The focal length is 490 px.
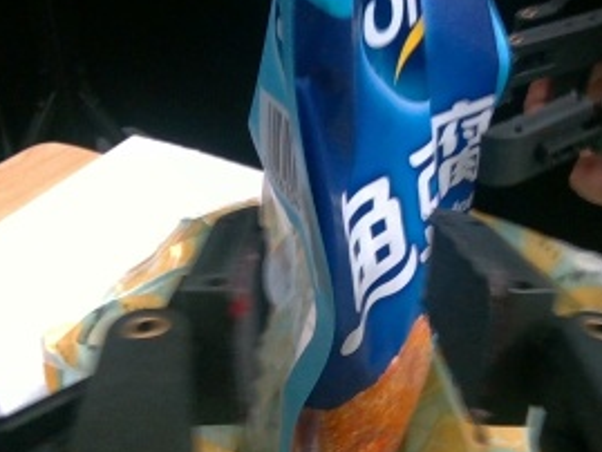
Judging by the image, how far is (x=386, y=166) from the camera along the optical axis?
0.356ft

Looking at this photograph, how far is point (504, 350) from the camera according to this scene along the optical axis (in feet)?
0.245

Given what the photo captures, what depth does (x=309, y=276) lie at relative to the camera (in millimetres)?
95

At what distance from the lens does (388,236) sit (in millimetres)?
131

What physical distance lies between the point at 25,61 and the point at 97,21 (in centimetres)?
20.7

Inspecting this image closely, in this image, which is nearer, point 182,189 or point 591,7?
point 591,7

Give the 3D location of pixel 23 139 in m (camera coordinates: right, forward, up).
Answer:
(-0.732, 1.279, 0.227)

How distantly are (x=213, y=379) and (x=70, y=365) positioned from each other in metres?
0.140

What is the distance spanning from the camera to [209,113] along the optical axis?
128.7 centimetres

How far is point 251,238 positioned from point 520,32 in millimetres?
171

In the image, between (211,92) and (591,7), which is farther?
(211,92)

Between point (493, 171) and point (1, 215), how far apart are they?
358mm

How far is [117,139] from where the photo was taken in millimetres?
1382

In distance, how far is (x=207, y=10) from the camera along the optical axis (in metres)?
1.121

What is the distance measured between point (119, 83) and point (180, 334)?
1444 millimetres

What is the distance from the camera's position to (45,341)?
0.199 metres

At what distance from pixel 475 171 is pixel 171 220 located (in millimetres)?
234

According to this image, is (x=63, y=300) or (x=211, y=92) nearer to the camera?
(x=63, y=300)

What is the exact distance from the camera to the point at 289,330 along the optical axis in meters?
0.100

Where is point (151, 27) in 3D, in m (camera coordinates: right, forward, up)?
(-0.375, 1.219, 0.495)

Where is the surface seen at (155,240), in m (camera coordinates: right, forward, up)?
(-0.101, 0.338, -0.010)

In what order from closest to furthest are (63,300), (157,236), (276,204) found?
(276,204) < (63,300) < (157,236)

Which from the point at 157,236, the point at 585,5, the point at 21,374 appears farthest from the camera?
the point at 157,236
